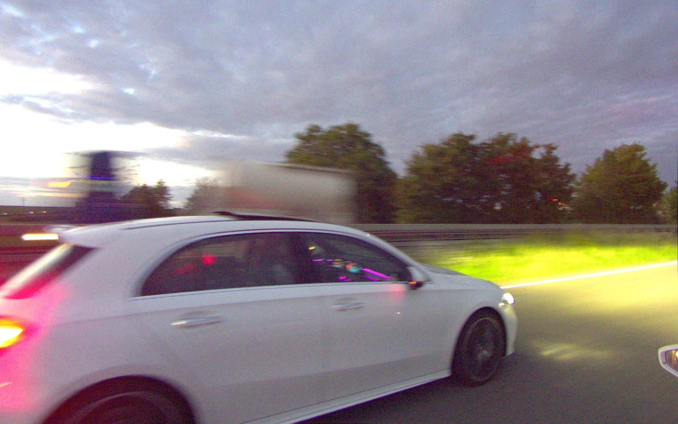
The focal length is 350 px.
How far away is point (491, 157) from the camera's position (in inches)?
1200

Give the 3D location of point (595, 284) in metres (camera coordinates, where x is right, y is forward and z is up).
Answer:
(5.65, 7.72, -1.49)

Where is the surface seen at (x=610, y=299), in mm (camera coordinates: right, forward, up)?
(4851, 6287, -1475)

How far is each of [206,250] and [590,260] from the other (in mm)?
11910

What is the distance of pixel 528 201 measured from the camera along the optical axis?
121ft

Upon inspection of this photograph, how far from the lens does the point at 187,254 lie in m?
2.08

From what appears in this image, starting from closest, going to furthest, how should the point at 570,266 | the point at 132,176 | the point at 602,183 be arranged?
1. the point at 570,266
2. the point at 132,176
3. the point at 602,183

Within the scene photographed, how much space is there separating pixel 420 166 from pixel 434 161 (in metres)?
1.22

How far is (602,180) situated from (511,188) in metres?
17.6

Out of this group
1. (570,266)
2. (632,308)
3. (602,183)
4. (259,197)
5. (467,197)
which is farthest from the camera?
(602,183)

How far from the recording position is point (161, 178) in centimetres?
1258

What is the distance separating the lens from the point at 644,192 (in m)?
45.7

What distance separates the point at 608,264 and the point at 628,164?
4563cm

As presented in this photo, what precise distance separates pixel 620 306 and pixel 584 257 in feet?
18.6

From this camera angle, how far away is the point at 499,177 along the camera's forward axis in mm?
35447

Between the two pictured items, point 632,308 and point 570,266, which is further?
point 570,266

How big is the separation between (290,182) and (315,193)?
127cm

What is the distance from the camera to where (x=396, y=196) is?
30142 mm

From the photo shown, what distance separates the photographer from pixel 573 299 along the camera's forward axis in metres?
6.18

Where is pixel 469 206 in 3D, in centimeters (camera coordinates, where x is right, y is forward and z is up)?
(1138, 3094, 66)

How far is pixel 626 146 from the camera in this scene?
151ft
